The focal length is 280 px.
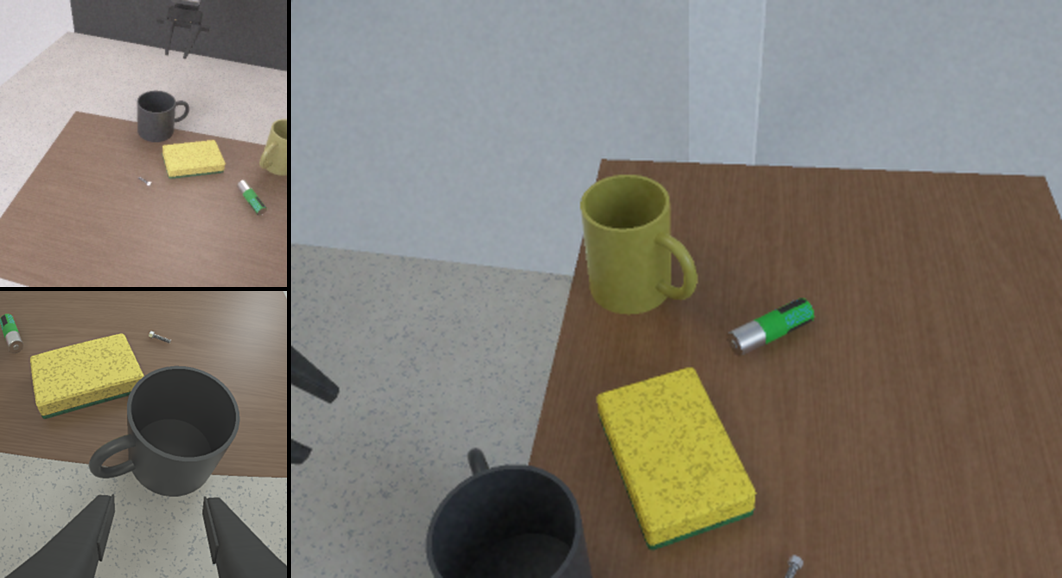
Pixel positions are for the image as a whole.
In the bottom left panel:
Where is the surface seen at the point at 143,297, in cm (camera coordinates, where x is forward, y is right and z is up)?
(40.3, -0.1, 21.0)

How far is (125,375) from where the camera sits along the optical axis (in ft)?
0.946

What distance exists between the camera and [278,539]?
0.236 m

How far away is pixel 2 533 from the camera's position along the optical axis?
23.1cm

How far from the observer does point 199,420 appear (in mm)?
274

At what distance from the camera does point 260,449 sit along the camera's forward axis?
0.281 m

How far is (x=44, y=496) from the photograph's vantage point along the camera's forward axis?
0.251 metres

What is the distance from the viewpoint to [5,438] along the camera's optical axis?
0.278m

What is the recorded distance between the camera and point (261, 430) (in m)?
0.293

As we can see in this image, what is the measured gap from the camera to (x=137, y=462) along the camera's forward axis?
22.7 centimetres

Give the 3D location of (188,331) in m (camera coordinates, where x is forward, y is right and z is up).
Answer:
(0.366, 0.060, 0.140)

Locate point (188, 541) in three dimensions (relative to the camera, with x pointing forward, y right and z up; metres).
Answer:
(0.236, 0.038, -0.094)
